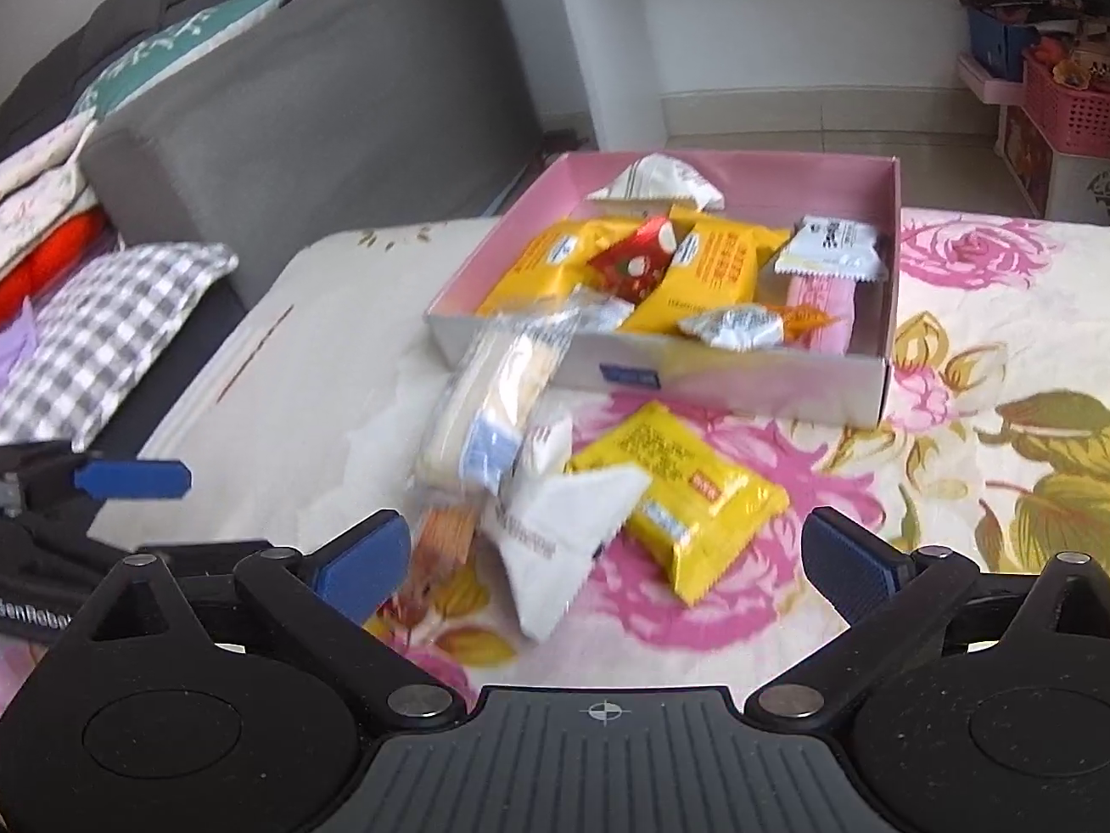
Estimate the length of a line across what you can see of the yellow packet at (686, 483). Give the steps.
Real size ≈ 5.0 cm
Edges: (630, 533), (719, 455)
Size in pixels = √((719 - 630)² + (533 - 455)²) = 118 px
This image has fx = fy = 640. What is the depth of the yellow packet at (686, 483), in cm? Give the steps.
Distance = focal length · real size / size in pixels = 640 · 5.0 / 118 = 27.1 cm
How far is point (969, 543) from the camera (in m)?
0.229
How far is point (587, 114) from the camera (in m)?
1.247
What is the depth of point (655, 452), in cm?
27.6
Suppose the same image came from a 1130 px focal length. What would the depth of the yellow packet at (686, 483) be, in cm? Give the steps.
Distance = focal length · real size / size in pixels = 1130 · 5.0 / 118 = 47.9 cm
